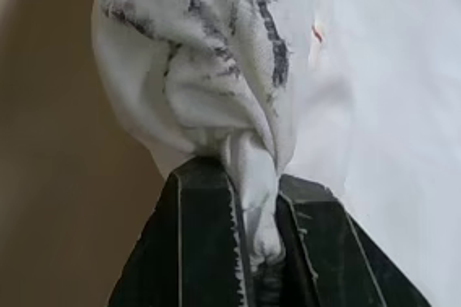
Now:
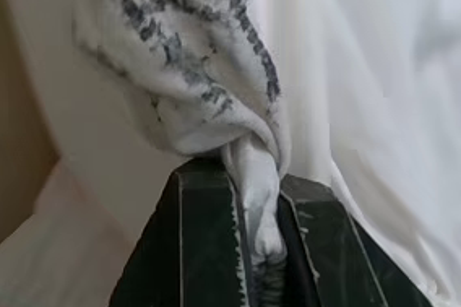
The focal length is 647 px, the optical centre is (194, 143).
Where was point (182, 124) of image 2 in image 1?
moved
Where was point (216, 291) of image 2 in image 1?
on the gripper
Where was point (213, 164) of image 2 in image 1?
on the gripper
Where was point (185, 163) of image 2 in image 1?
on the gripper
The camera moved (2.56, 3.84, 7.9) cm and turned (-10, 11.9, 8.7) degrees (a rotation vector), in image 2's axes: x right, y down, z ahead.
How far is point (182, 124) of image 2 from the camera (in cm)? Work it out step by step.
In image 1: it moved, so can't triangulate
Estimated depth ≈ 7.6 cm
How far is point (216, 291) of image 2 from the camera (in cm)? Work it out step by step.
In image 1: it moves with the camera, so can't triangulate
Estimated depth ≈ 6.3 cm
